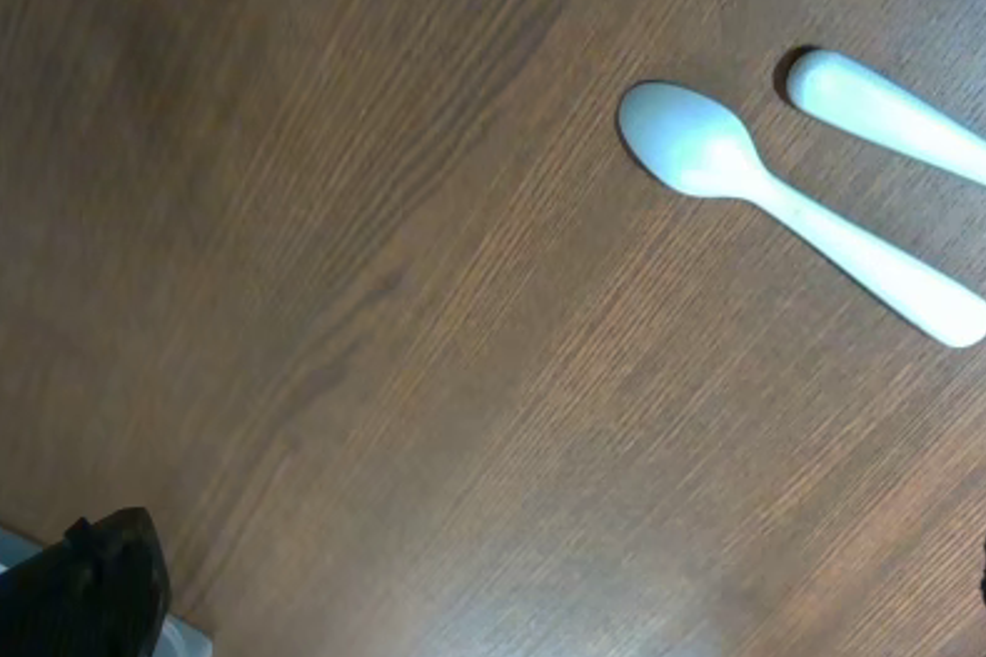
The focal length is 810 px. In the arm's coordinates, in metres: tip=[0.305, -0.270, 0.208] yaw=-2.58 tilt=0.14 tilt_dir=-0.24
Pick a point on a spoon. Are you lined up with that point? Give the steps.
Spoon: at (687, 136)
Going straight down, the gripper lands at: (615, 164)
Gap right in the picture ≈ 0.025 m
Gap up in the picture ≈ 0.013 m
Picture right, in the arm's axes = (cos(yaw), sin(yaw)) = (cos(-2.58), sin(-2.58)) = (-0.846, -0.533)
Picture up, in the arm's axes = (-sin(yaw), cos(yaw)) = (0.533, -0.846)
Move = gap right × picture right + gap up × picture up = 0.025 × (-0.846, -0.533) + 0.013 × (0.533, -0.846) = (-0.014, -0.024) m
New position = tip + move = (0.305, -0.270) + (-0.014, -0.024) = (0.291, -0.294) m
Length of the move = √((-0.014)² + (-0.024)²) = 0.028 m
Lined up (within 0.02 m)? 0.028 ≥ 0.02, so no
